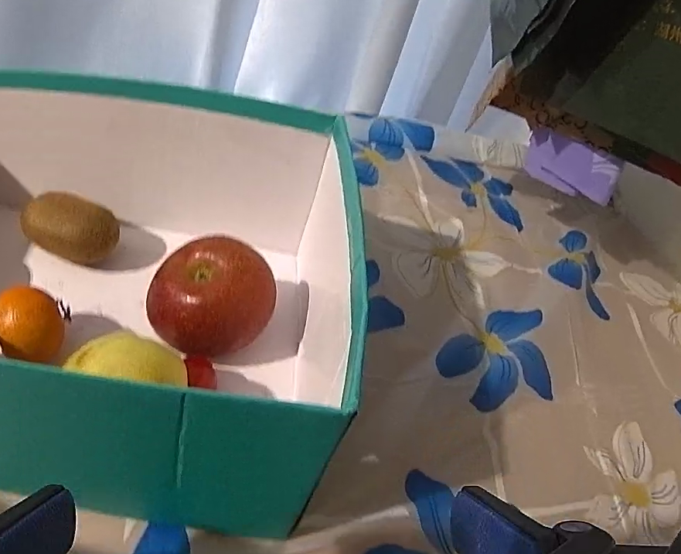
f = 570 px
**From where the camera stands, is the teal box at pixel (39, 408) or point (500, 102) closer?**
teal box at pixel (39, 408)

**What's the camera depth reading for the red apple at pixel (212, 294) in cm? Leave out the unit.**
27.8

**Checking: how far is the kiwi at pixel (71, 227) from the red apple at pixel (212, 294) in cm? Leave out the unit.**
10.3

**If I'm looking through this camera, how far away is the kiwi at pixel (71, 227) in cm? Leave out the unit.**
30.6

